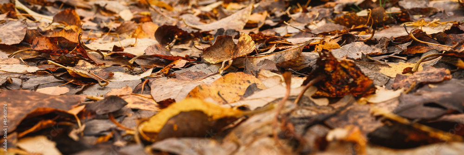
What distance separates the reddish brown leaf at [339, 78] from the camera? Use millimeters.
I'd estimate 202 millimeters.
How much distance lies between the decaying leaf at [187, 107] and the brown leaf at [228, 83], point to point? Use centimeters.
Close to 8.2 centimeters.
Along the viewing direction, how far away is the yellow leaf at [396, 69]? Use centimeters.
Roughly 26.0 centimeters from the viewpoint.
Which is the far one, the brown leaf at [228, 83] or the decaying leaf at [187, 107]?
Looks like the brown leaf.
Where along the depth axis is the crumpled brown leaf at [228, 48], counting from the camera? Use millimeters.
I'd estimate 319 millimeters.
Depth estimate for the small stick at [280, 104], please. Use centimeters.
17.6 centimeters or so.
